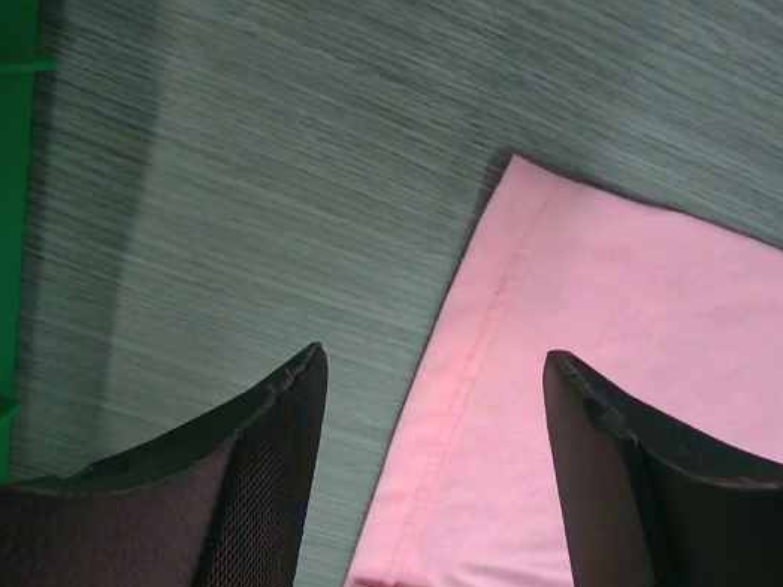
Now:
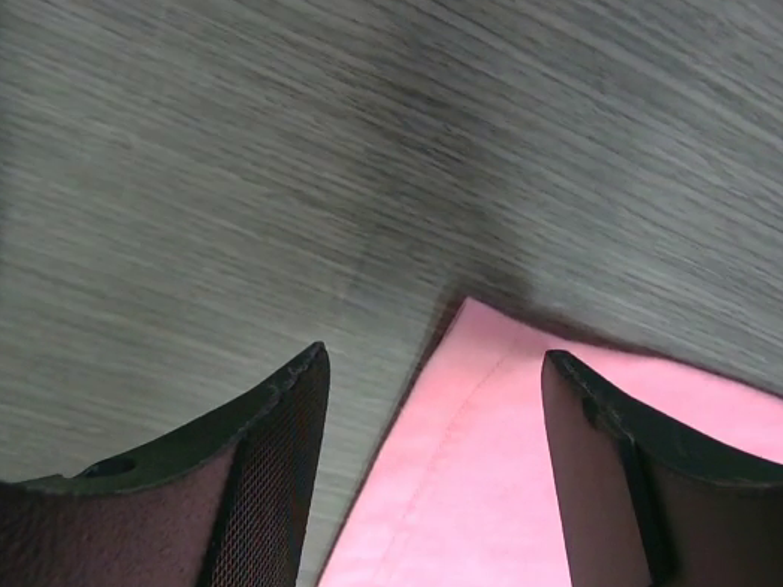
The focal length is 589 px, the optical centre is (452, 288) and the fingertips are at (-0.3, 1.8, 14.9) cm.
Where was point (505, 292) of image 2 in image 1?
[544, 153]
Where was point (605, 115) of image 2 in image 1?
out of view
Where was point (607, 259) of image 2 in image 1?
[627, 121]
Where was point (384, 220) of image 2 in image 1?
[446, 90]
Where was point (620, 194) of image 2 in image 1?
[635, 63]
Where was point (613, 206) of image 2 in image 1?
[629, 74]
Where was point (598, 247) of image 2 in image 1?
[619, 110]
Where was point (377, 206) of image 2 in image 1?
[440, 79]
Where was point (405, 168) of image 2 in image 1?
[461, 45]
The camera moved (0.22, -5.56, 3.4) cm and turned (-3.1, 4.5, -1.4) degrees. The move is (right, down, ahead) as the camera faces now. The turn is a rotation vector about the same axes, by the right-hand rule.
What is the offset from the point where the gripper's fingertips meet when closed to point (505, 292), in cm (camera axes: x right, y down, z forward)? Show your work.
Same point in image 1: (544, 153)
Lens distortion: small
Corrected for the turn = (544, 153) rotated by (3.1, -4.5, 1.4) degrees = (502, 122)
Shift in y = 122 - 292 = -170 px
Pixels from centre = 122 - 288 = -166 px
Depth = (focal length * move down - pixels from centre * move ahead) / shift = (589 * (-5.56) - (-166) * 3.4) / (-170) = (-3274.84 - (-564.4)) / (-170) = -2710.44 / (-170) = 15.9 cm
Right of the camera = (x - centre x) * depth / focal length = (505 - 452) * 15.9 / 589 = 1.4 cm
Down from the camera = (y - centre y) * depth / focal length = (292 - 288) * 15.9 / 589 = 0.1 cm
Offset = (right, down, depth) - fingertips = (1.4, 0.1, 15.9) - (-0.3, 1.8, 14.9) = (1.7, -1.7, 1.0) cm
Between the fingers? no
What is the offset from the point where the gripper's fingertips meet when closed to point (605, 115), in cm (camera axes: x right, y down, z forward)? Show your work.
Same point in image 1: out of view, so can't triangulate
Depth: about 14.0 cm
Right of the camera = (x - centre x) * depth / focal length = (605 - 452) * 14.0 / 589 = 3.6 cm
Down from the camera = (y - centre y) * depth / focal length = (115 - 288) * 14.0 / 589 = -4.1 cm
Offset = (right, down, depth) - fingertips = (3.6, -4.1, 14.0) - (-0.3, 1.8, 14.9) = (3.9, -5.9, -0.9) cm
Between the fingers? no
